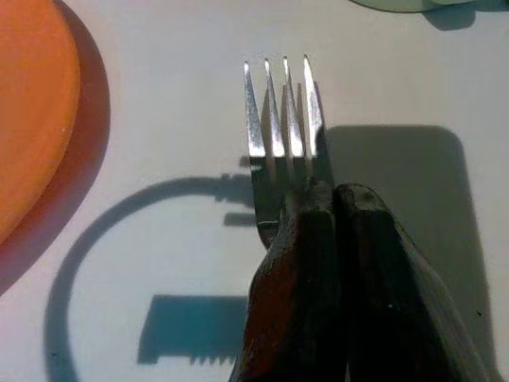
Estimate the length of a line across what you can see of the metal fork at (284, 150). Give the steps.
Real size ≈ 2.6 cm
Edge pixels: (249, 155), (325, 146)
Apparent size = √((325 − 249)² + (155 − 146)²) = 77 px
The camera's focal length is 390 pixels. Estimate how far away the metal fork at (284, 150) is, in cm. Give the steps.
Depth = focal length × real size ÷ apparent size = 390 × 2.6 ÷ 77 = 13.2 cm
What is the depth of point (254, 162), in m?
0.13
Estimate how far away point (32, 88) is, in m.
0.13
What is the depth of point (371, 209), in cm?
8.0
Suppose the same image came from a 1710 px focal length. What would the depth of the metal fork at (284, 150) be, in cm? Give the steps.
Depth = focal length × real size ÷ apparent size = 1710 × 2.6 ÷ 77 = 57.7 cm
